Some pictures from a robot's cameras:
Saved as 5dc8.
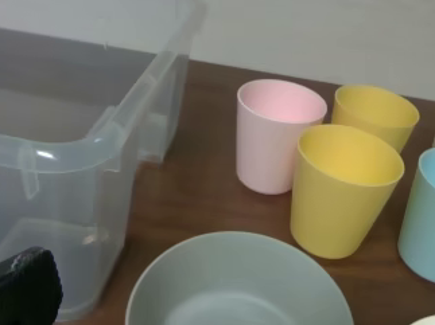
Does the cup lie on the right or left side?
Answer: right
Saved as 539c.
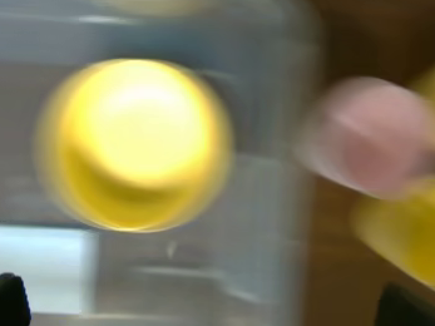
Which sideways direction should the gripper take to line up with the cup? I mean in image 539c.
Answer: left
